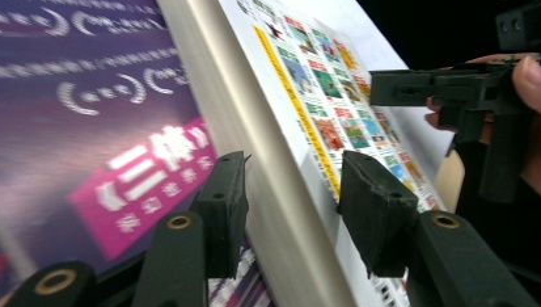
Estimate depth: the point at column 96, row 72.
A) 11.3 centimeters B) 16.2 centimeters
A
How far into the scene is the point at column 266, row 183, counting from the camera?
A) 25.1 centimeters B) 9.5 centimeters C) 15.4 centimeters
B
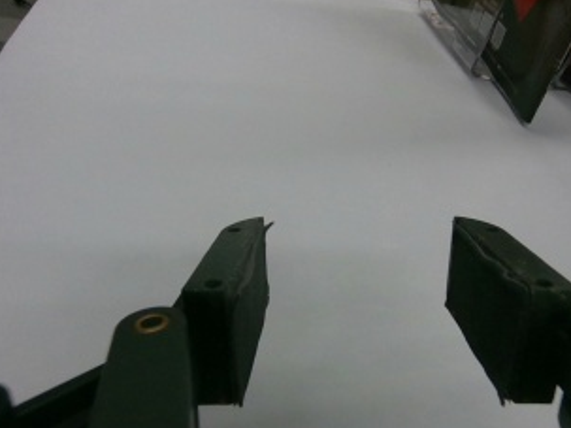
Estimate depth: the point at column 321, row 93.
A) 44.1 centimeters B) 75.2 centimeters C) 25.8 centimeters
C
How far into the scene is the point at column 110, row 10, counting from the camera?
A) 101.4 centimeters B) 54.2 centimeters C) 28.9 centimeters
C
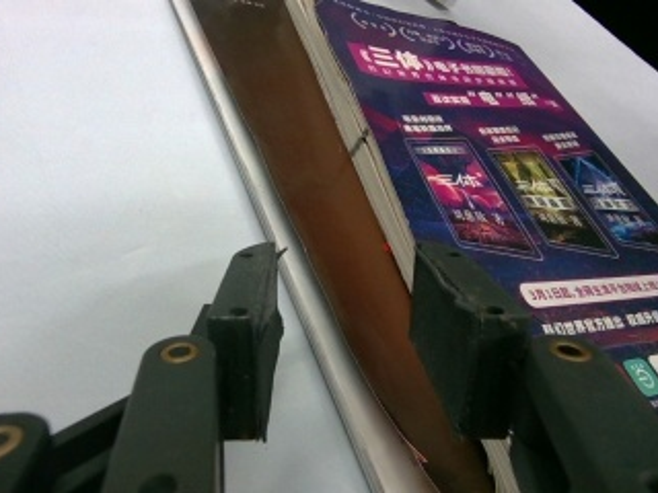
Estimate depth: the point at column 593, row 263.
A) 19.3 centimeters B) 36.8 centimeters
A
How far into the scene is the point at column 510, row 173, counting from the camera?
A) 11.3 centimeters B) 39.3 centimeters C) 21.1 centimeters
C
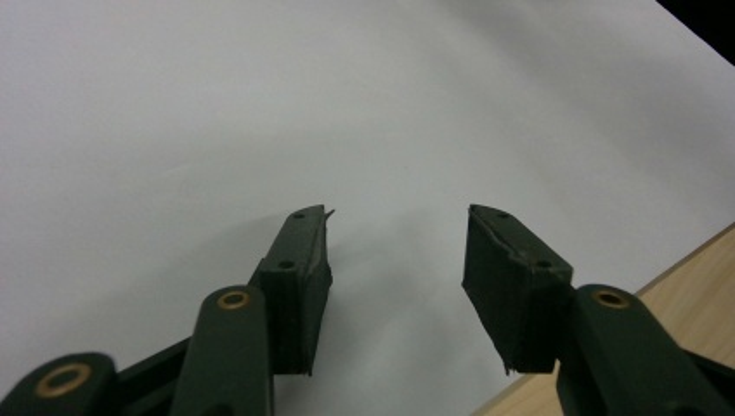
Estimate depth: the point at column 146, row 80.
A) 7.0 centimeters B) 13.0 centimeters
B
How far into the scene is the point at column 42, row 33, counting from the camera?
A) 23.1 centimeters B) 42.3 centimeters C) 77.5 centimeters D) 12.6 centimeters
D
